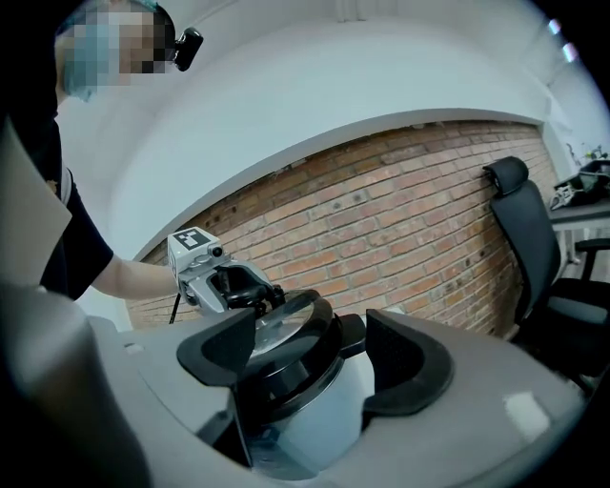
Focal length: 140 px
> Has the spot at 334,302 got more than 30 cm of space between it and the camera?
1: No 2: Yes
2
> The spot at 224,223 — depth?
1: 65 cm 2: 38 cm 3: 111 cm
1
> In this picture, how far from the camera is the spot at 436,262?
1: 12 cm 2: 45 cm 3: 23 cm
2
> Please report the distance between the lens and the spot at 395,254.
1: 8 cm 2: 14 cm 3: 26 cm 4: 49 cm
4
> is the spot at 227,303 nearer to camera compared to the spot at 381,150
1: No 2: Yes
2
> I need to know: is the spot at 361,259 over 93 cm from the camera?
1: No 2: Yes
1
> I'd like to know the distance between the spot at 436,262 and the spot at 395,254.
1: 12 cm 2: 7 cm 3: 30 cm 4: 19 cm
4
